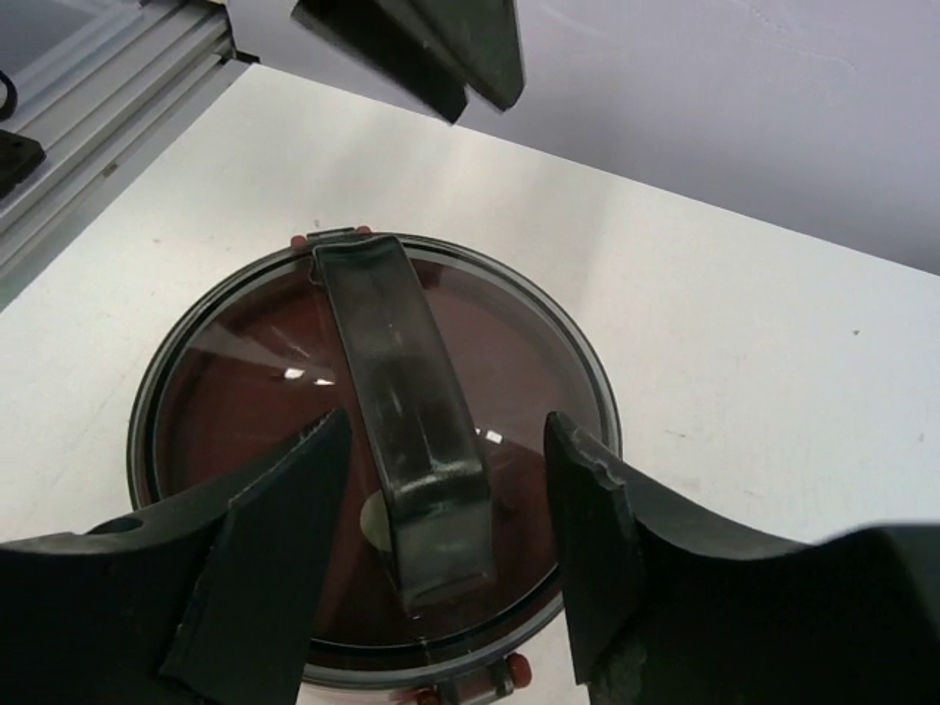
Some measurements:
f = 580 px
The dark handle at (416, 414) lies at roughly 0.133 metres from the camera.
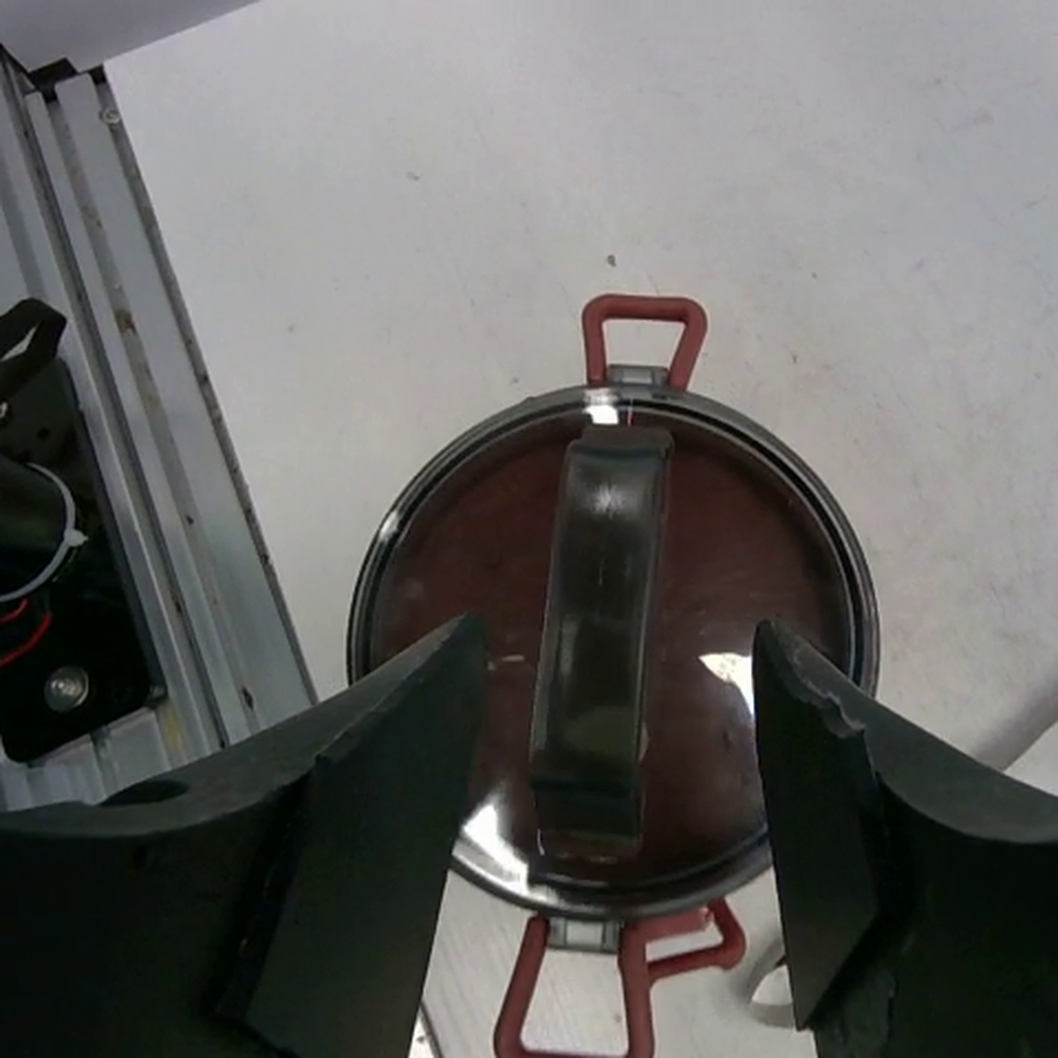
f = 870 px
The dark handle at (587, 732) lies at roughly 0.189 metres from the camera.
